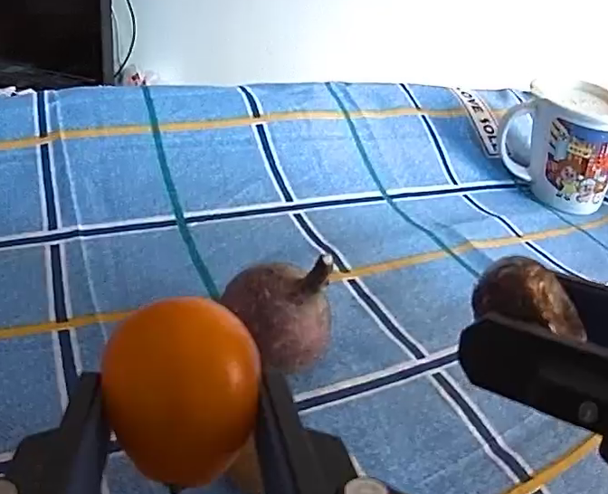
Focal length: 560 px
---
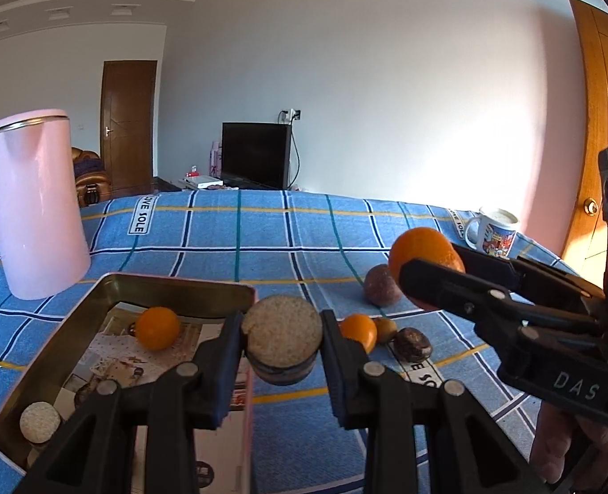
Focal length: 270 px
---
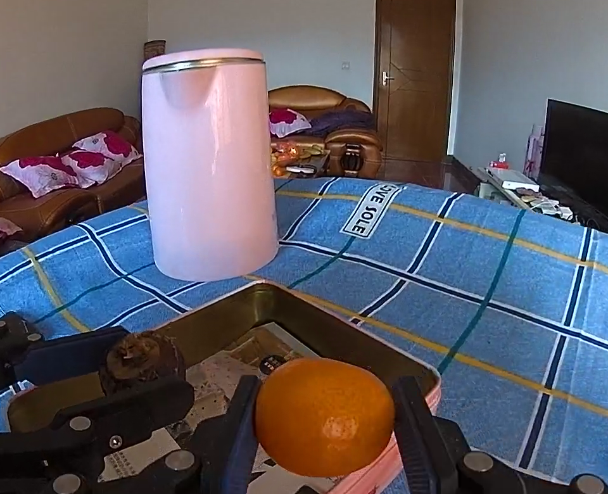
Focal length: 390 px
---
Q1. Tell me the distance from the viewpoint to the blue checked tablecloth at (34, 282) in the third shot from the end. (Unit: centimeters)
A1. 26.7cm.

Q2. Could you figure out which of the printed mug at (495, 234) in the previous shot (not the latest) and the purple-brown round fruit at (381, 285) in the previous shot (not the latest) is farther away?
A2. The printed mug.

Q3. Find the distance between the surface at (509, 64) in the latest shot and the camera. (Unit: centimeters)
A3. 251.4cm.

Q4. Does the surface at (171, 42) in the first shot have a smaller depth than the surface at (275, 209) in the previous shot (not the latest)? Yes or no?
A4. No.

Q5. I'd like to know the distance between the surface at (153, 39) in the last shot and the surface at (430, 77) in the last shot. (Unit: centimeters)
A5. 320.6cm.

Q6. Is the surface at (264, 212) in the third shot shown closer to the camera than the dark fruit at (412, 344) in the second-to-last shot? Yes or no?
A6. No.

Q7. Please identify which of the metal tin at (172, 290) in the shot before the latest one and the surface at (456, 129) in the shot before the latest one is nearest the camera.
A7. The metal tin at (172, 290) in the shot before the latest one.

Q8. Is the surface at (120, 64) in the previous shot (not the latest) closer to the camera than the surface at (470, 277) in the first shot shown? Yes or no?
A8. No.

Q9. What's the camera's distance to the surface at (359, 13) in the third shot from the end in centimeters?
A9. 124.0cm.

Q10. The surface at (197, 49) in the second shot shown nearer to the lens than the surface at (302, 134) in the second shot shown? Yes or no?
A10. No.

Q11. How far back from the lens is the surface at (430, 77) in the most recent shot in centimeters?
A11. 394.6cm.

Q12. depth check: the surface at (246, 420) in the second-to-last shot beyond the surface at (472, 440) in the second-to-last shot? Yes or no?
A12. Yes.

